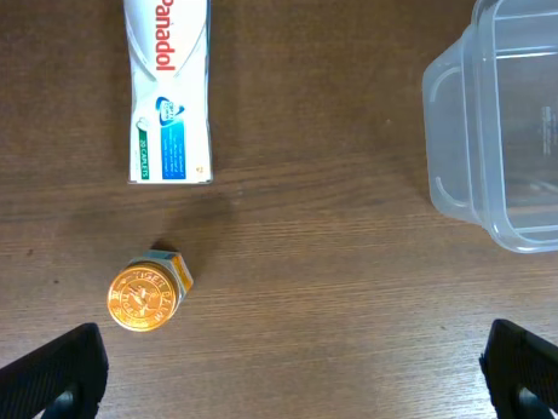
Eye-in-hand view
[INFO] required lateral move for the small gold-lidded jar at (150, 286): Left.
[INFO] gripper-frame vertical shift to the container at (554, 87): 2.2 centimeters up.
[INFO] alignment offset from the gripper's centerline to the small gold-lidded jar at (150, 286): 8.4 centimeters to the left, 6.7 centimeters down.
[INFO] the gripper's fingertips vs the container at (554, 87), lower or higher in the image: Lower.
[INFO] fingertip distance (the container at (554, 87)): 30.0 centimeters.
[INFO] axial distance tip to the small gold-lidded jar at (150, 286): 10.8 centimeters.
